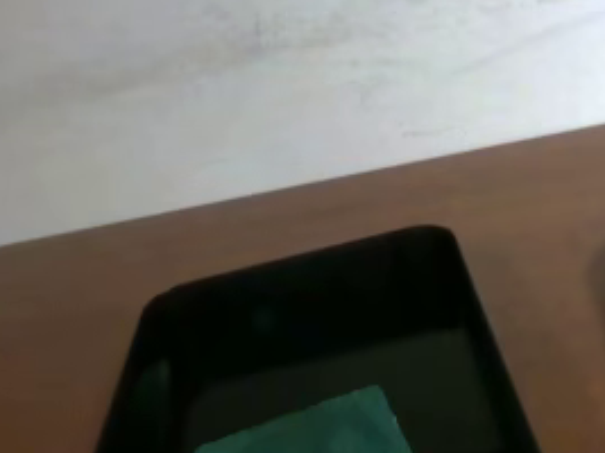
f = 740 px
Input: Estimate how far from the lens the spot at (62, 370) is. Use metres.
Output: 0.479m
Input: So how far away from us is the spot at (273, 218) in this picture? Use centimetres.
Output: 59.6cm
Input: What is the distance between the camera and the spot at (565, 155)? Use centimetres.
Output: 54.8cm
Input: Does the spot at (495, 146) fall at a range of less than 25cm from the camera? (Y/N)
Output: N
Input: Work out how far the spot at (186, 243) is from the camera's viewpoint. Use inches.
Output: 23.8in
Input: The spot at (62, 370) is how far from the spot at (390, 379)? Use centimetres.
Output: 22.7cm
